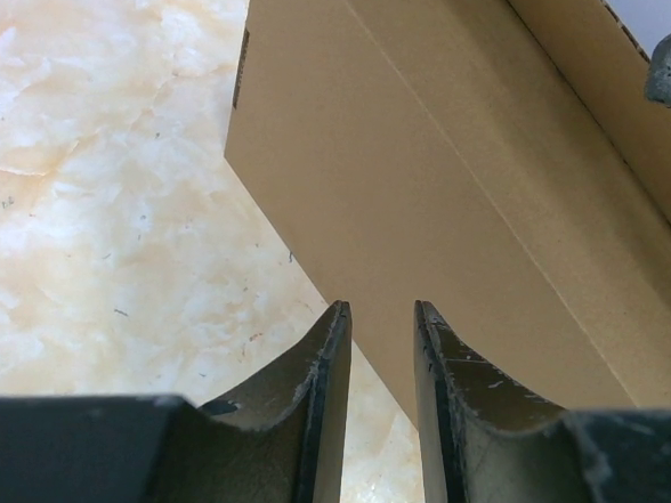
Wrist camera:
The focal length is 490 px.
When the spot at (191,225) and the spot at (488,24) are compared by camera distance, the farther is the spot at (191,225).
Checking the spot at (422,366) against the spot at (119,339), the farther from the camera turns out to be the spot at (119,339).
Seen from the camera, of the spot at (287,82) and the spot at (349,465) the further one is the spot at (349,465).
